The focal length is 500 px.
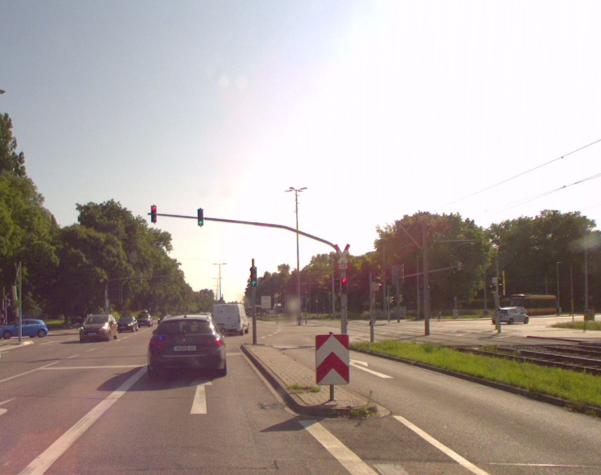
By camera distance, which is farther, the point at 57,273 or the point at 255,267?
the point at 57,273

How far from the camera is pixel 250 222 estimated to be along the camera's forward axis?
25.1 meters

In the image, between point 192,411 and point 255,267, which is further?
point 255,267

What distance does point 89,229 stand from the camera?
54602 millimetres

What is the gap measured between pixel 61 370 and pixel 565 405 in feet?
37.3

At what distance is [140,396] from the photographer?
834 centimetres

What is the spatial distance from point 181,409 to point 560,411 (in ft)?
18.6

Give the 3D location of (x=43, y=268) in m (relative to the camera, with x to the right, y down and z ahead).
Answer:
(-32.37, 3.39, 57.30)

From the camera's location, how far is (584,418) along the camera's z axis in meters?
7.84

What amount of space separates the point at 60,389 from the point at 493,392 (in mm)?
8374

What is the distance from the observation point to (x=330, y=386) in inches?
365

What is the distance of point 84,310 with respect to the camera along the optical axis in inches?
2099

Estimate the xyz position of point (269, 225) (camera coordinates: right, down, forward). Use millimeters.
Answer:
(-1818, -594, 25205)

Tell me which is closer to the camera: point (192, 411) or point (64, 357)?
point (192, 411)

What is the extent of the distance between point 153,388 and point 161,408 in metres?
2.39

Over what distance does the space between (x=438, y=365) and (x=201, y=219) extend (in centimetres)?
1417

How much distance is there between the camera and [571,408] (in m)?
8.67

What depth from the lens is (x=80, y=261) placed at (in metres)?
49.7

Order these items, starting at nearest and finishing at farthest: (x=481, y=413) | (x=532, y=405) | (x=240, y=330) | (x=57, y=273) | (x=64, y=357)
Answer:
(x=481, y=413)
(x=532, y=405)
(x=64, y=357)
(x=240, y=330)
(x=57, y=273)

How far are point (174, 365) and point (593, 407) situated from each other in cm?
720

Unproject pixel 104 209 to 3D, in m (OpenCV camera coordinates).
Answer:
(-25.94, -3.90, 62.35)

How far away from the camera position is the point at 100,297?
187 ft

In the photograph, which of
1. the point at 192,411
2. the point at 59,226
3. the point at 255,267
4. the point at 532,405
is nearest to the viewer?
the point at 192,411
